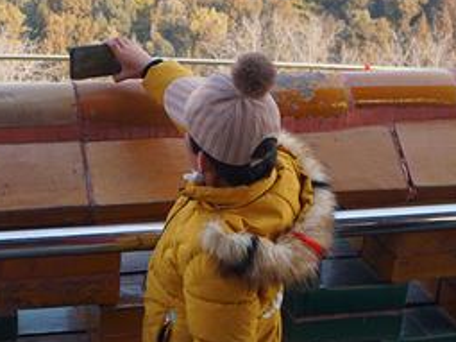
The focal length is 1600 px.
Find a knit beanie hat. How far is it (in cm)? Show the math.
Location: (228, 110)
Opposite edges: (174, 120), (272, 99)
Apparent size = sqrt((272 - 174)^2 + (120 - 99)^2) = 100 px
Physical size: about 23.6 cm
Depth = focal length * physical size / apparent size = 1600 * 23.6 / 100 = 377.6 cm
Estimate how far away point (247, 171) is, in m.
3.760
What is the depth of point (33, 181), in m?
3.808
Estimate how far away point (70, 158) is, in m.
3.820
